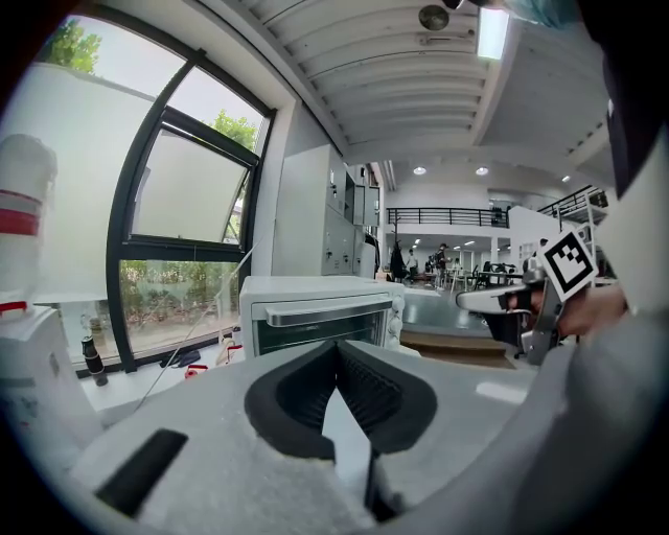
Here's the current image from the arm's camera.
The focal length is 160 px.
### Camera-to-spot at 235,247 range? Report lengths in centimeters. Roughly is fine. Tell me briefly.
About 111cm from the camera.

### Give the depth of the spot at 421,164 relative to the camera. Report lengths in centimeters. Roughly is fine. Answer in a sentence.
The spot at 421,164 sits about 549cm away.

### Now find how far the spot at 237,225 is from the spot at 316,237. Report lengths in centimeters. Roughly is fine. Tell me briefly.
Around 79cm.

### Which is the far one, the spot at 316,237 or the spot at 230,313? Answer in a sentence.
The spot at 230,313, it's more distant.

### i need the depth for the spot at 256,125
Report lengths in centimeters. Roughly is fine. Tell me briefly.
Approximately 114cm.

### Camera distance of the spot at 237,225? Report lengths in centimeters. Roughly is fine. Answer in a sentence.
It's about 121cm away.

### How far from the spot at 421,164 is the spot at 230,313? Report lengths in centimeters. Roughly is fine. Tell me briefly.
~779cm

